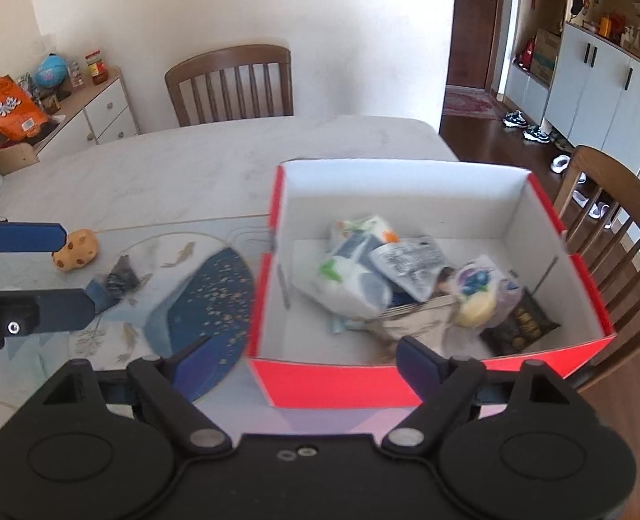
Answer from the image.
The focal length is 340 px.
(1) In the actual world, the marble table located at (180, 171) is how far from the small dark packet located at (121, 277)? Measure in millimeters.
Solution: Best guess: 247 mm.
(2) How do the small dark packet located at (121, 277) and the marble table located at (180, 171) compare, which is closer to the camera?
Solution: The small dark packet, it seems.
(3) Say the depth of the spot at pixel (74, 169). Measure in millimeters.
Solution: About 575 mm from the camera.
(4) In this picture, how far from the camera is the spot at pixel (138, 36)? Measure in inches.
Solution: Around 36.2 in.
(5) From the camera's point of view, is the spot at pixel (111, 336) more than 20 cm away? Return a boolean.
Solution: True
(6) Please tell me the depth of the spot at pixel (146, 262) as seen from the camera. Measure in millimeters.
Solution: I'd say 390 mm.
